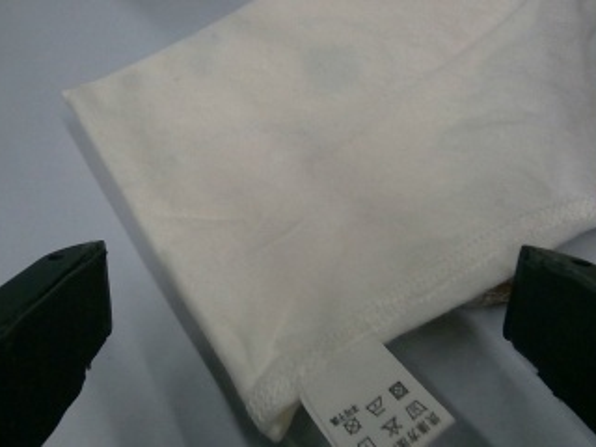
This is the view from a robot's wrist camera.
the folded cream cloth at 356,168 depth:
122 mm
the white care label at 379,406 depth:
74 mm
the surface at 449,306 depth:
92 mm
the surface at 155,114 depth:
138 mm
the surface at 213,105 depth:
141 mm
